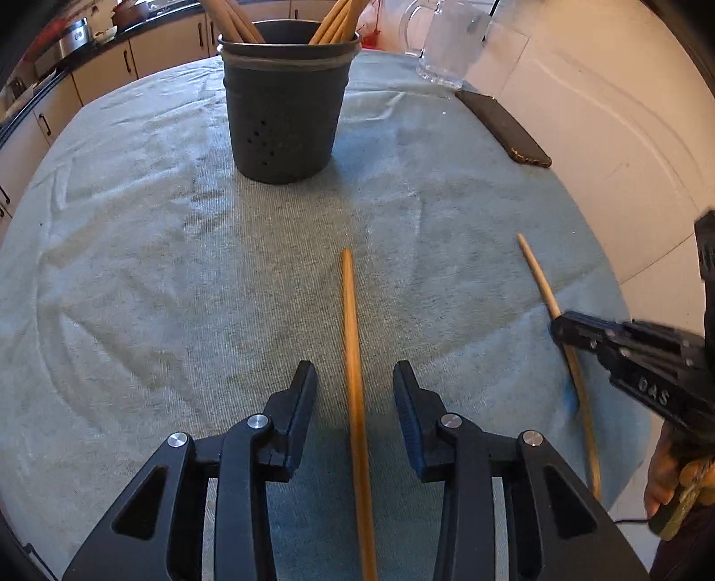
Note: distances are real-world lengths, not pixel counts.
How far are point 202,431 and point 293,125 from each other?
168mm

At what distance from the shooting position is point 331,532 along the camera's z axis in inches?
3.77

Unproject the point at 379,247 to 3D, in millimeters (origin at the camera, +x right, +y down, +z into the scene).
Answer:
(14, -30, 164)

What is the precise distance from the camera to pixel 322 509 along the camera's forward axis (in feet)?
0.33

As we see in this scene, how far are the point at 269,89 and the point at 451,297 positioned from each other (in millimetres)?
155

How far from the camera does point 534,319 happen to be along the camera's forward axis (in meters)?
0.16

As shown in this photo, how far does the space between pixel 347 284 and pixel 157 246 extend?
0.12 meters

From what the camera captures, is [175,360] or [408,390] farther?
[175,360]

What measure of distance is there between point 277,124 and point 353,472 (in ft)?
0.60

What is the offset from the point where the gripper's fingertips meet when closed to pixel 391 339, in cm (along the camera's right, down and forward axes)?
(1.9, -1.3, 1.1)

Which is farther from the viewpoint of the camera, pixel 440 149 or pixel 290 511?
pixel 440 149

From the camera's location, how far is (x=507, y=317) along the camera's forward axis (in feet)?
0.53

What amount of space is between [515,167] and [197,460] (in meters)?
0.35

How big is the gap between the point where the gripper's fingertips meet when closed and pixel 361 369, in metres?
0.004

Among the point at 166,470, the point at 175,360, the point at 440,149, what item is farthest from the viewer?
the point at 440,149

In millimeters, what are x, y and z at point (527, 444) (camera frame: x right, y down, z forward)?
(51, 43, 61)

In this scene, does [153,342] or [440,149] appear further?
[440,149]

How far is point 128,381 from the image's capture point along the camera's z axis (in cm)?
10.5

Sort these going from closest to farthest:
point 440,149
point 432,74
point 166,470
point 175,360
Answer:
point 166,470 < point 175,360 < point 440,149 < point 432,74

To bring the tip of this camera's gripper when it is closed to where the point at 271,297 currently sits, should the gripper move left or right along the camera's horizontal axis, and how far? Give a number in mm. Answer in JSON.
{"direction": "left", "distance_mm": 43}

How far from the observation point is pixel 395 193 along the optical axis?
0.608 feet

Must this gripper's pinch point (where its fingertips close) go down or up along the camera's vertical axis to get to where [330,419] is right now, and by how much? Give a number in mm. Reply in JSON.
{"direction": "down", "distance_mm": 23}

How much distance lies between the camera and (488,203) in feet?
0.67

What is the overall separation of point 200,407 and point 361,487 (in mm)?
86

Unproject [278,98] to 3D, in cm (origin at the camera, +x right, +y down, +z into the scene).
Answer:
(-4.0, -10.2, 11.0)

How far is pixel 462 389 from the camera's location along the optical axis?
5.38 inches

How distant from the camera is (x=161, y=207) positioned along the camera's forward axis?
0.15 metres
